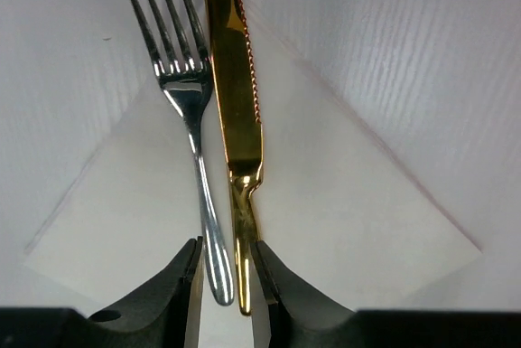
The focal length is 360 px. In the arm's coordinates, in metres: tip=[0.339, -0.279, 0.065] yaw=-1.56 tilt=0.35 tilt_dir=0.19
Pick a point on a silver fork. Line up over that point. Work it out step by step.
Silver fork: pixel (200, 169)
Spot straight below the gripper: (231, 193)
Error right in the image ~ -0.017 m
Error up in the image ~ 0.013 m
Image right, in the arm's axes = (cos(yaw), sin(yaw)) = (cos(-1.56), sin(-1.56)) = (0.011, -1.000)
Image up, in the arm's axes = (-sin(yaw), cos(yaw)) = (1.000, 0.011)
Move = error right * image right + error up * image up = -0.017 * (0.011, -1.000) + 0.013 * (1.000, 0.011) = (0.013, 0.017) m
Target = tip + move = (0.339, -0.279) + (0.013, 0.017) = (0.352, -0.262) m
Length of the move = sqrt(0.013**2 + 0.017**2) = 0.021 m
Lined up before the move (within 0.02 m)? 0.021 >= 0.02, so no
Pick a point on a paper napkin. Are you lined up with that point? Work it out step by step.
Paper napkin: pixel (349, 214)
Spot straight below the gripper: (231, 193)
Error right in the image ~ 0.066 m
Error up in the image ~ -0.012 m
Image right, in the arm's axes = (cos(yaw), sin(yaw)) = (cos(-1.56), sin(-1.56)) = (0.011, -1.000)
Image up, in the arm's axes = (-sin(yaw), cos(yaw)) = (1.000, 0.011)
Move = error right * image right + error up * image up = 0.066 * (0.011, -1.000) + (-0.012) * (1.000, 0.011) = (-0.011, -0.066) m
Target = tip + move = (0.339, -0.279) + (-0.011, -0.066) = (0.328, -0.345) m
Length of the move = sqrt((-0.011)**2 + (-0.066)**2) = 0.067 m
Lined up (within 0.02 m)? 0.067 >= 0.02, so no
